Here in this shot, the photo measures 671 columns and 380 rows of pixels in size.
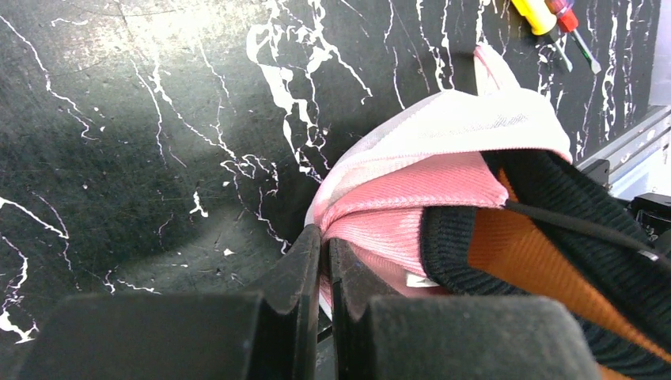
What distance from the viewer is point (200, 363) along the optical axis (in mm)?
30

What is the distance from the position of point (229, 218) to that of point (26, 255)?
0.096 m

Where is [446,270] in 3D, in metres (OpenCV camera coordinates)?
(0.044, 0.029, 0.128)

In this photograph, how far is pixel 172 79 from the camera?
0.173m

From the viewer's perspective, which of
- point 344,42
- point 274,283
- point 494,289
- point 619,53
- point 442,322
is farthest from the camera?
point 619,53

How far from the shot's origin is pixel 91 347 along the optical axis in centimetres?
3.0

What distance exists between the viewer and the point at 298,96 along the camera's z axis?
21.0 centimetres

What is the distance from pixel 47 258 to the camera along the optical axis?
0.534 feet

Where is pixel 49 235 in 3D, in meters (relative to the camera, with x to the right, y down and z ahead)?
(-0.134, 0.020, 0.161)

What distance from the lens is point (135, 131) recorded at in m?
0.170

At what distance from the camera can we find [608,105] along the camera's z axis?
419 millimetres

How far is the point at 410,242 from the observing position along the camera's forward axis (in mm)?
132

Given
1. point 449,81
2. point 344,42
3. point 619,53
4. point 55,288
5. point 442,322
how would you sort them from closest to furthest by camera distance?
point 442,322 → point 55,288 → point 344,42 → point 449,81 → point 619,53

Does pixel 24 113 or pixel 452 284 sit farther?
pixel 24 113

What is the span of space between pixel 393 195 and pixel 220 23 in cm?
13.0

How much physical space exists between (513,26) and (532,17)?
0.054 feet

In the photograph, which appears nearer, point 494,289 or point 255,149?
point 494,289

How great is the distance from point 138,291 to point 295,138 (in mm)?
126

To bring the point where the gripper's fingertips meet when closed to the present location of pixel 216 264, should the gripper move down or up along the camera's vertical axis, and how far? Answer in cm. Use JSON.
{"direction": "down", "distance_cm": 2.6}

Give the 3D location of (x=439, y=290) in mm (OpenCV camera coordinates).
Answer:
(42, 37, 129)

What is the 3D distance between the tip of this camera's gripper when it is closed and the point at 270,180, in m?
0.076

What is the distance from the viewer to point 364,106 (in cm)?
23.6

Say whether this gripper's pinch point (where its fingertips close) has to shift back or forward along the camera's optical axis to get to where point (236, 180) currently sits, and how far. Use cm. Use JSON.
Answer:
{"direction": "forward", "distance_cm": 5.2}

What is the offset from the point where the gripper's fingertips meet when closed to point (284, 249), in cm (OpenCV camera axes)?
(-2.8, 2.0, 8.0)

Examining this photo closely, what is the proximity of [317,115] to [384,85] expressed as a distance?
57 mm

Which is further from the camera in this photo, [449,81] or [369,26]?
[449,81]
